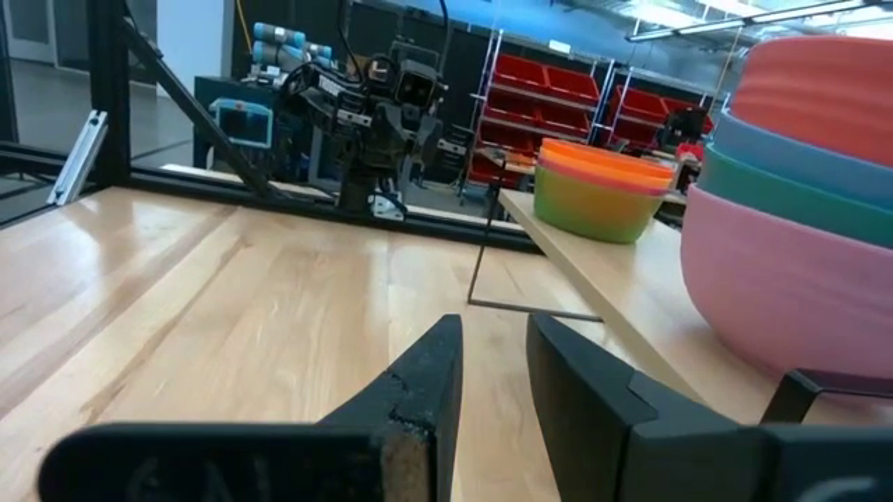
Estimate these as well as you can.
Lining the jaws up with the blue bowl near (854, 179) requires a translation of 128 mm right and 27 mm up.
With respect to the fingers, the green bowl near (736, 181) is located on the right.
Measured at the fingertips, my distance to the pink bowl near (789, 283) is 142 mm.
